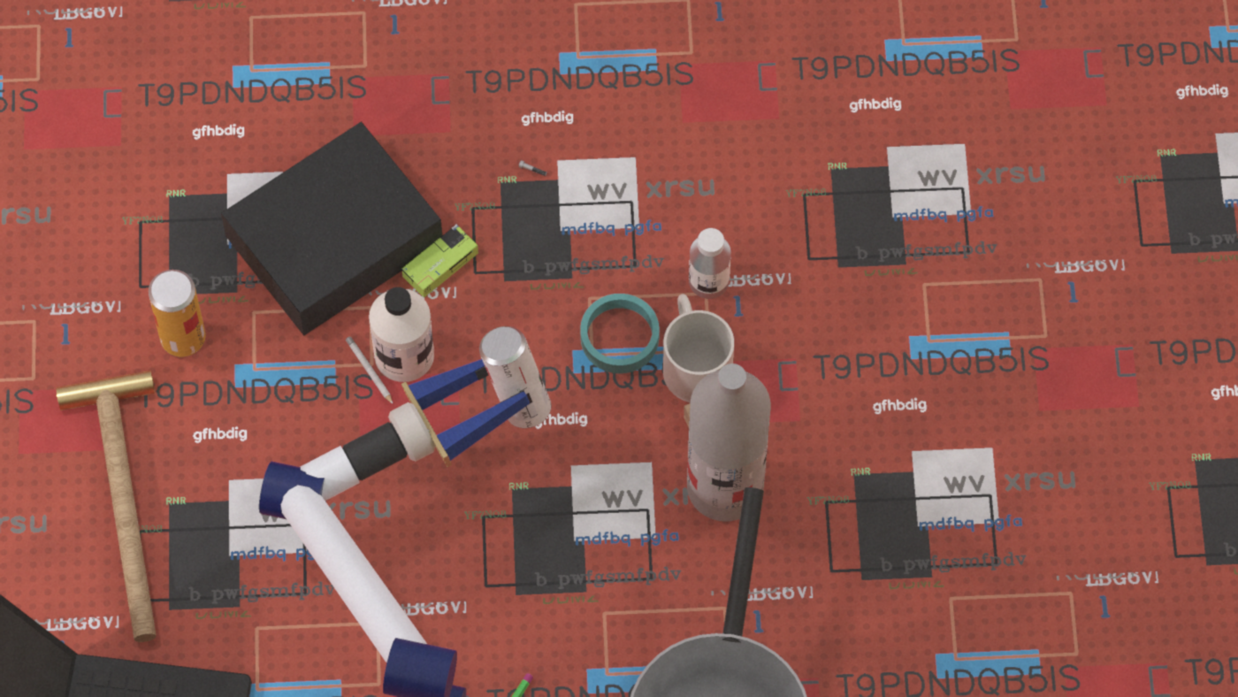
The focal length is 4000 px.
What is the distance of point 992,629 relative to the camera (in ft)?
14.807

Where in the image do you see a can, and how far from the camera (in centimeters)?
[177,313], 453.8 centimeters

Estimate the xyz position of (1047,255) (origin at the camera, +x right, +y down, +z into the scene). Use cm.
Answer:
(50.3, -11.0, 470.4)

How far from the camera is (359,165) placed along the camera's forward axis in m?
4.679

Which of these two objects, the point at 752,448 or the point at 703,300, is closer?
the point at 752,448

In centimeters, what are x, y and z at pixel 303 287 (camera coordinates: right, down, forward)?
(-36.3, -7.0, 461.5)

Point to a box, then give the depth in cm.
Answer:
(439, 261), 467.5 cm

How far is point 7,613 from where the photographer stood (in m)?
4.352

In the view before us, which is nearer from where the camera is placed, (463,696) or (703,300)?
(463,696)

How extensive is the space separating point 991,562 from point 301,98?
99.9 centimetres

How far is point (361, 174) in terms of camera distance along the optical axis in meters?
4.674

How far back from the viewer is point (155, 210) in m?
4.728

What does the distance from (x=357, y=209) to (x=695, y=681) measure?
2.243ft

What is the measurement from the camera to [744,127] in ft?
15.659

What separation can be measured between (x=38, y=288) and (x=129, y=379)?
0.573ft

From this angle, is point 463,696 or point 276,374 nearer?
point 463,696

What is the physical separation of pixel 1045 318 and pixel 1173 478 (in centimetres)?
24.4

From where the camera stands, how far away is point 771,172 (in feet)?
15.580

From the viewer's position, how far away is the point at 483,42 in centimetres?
482.0
